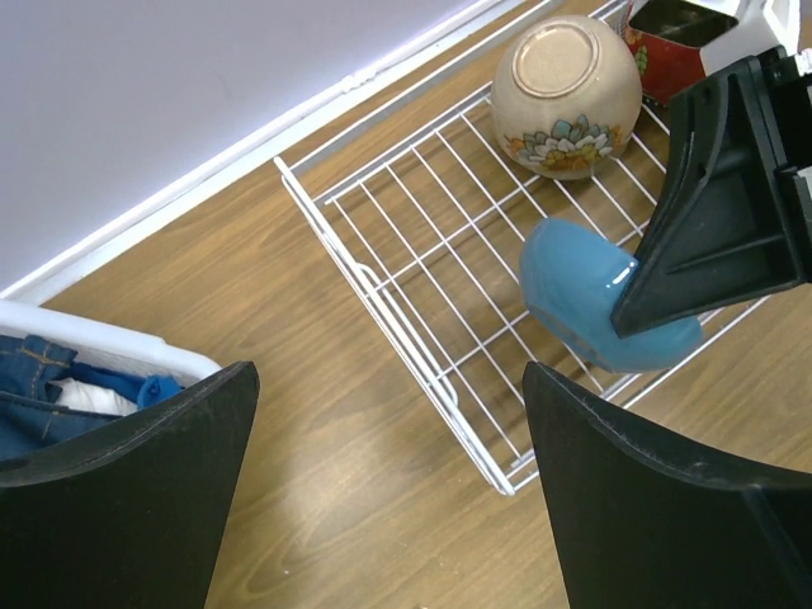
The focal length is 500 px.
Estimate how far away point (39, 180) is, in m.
0.389
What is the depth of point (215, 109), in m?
0.435
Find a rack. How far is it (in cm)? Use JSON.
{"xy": [424, 227], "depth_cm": 45.3}
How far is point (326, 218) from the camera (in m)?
0.458
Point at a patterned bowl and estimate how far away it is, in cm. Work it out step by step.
Location: (565, 91)
Edges: (498, 71), (635, 122)
Apparent span = √((635 - 498)² + (122 - 71)²) = 146 px
True span ≈ 10.8 cm
Depth = focal length · true span / apparent span = 500 · 10.8 / 146 = 37.0 cm
